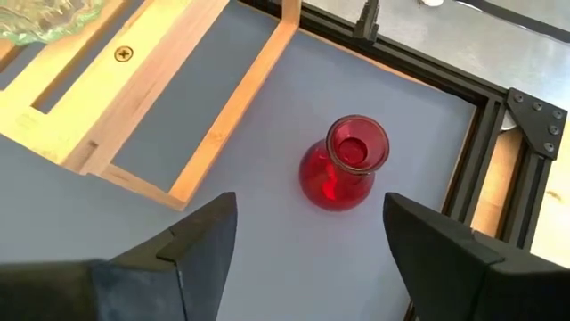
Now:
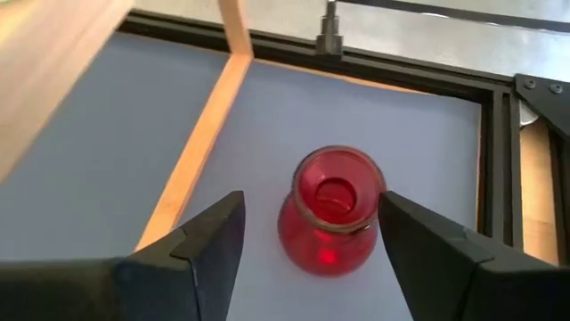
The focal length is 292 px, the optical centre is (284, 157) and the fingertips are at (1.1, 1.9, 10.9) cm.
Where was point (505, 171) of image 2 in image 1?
[477, 163]
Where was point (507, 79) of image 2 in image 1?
[502, 91]
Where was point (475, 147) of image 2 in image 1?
[461, 140]
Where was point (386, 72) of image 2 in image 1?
[407, 64]
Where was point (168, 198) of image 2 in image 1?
[215, 132]
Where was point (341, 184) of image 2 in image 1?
[358, 143]
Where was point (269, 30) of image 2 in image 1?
[317, 5]
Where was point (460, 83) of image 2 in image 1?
[463, 85]
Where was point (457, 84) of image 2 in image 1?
[461, 86]
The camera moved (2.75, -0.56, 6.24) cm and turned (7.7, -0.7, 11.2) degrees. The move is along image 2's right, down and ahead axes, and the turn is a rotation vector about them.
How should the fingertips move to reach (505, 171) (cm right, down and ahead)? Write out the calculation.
In image 1: (477, 163)
Lens distortion: small
Without the rotation = (477, 163) rotated by (-7.7, 0.7, -11.2) degrees = (484, 164)
Parallax in x = 484 - 505 = -21 px
Pixels from centre = 484 - 284 = 200 px
Depth = (focal length * move right - pixels from centre * move ahead) / parallax = (292 * 2.75 - 200 * 6.24) / (-21) = (803 - 1248) / (-21) = -445 / (-21) = 21.2 cm
Right of the camera ≈ 16.2 cm
Down from the camera ≈ 1.0 cm
Offset = (right, down, depth) - fingertips = (16.2, 1.0, 21.2) - (1.1, 1.9, 10.9) = (15.1, -0.9, 10.3) cm
If I closed now, would that point be between the fingertips? no
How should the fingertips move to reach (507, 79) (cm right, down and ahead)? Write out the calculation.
In image 1: (502, 91)
Lens distortion: small
Without the rotation = (502, 91) rotated by (-7.7, 0.7, -11.2) degrees = (488, 90)
Parallax in x = 488 - 507 = -19 px
Pixels from centre = 488 - 284 = 204 px
Depth = (focal length * move right - pixels from centre * move ahead) / parallax = (292 * 2.75 - 204 * 6.24) / (-19) = (803 - 1272.96) / (-19) = -469.96 / (-19) = 24.7 cm
Right of the camera ≈ 19.1 cm
Down from the camera ≈ -6.6 cm
Offset = (right, down, depth) - fingertips = (19.1, -6.6, 24.7) - (1.1, 1.9, 10.9) = (18.0, -8.5, 13.8) cm
If I closed now, would that point be between the fingertips? no
